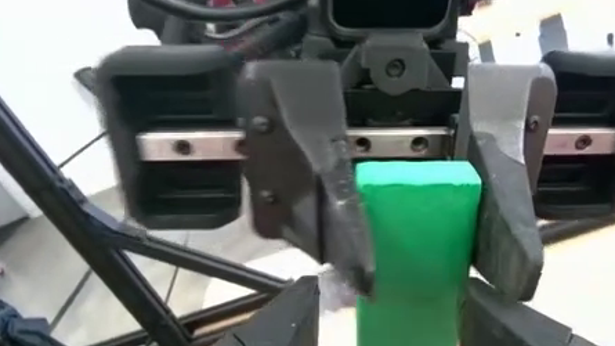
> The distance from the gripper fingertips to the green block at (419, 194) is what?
Roughly 2.7 centimeters.
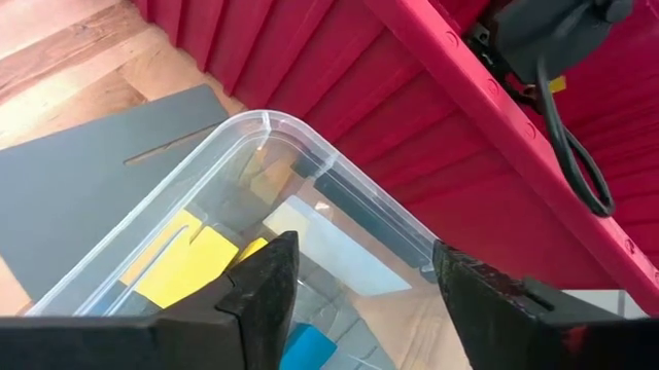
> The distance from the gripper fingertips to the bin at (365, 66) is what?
Roughly 13.7 centimeters.
